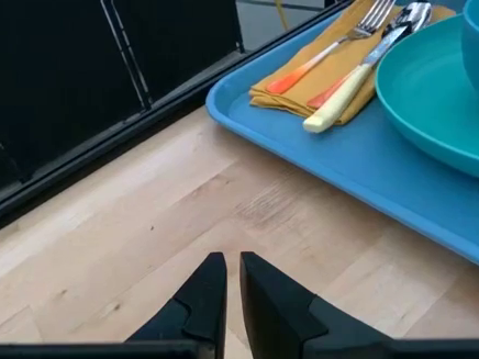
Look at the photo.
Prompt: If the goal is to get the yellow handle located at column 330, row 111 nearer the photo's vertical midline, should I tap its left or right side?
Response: right

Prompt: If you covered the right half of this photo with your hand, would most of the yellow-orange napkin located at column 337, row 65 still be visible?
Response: no

